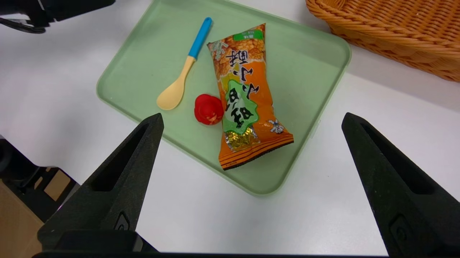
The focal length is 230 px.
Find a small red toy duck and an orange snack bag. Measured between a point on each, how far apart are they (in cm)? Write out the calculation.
Small red toy duck: at (208, 109), depth: about 34.0 cm
Orange snack bag: at (247, 96), depth: about 31.3 cm
Difference across the image: about 5.7 cm
Depth difference = 34.0 - 31.3 = 2.7 cm
Distance = sqrt(difference across the image^2 + depth difference^2) = sqrt(5.7^2 + 2.7^2) = 6.3 cm
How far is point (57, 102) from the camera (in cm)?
46.2
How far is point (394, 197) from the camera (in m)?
0.077
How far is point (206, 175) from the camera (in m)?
0.352
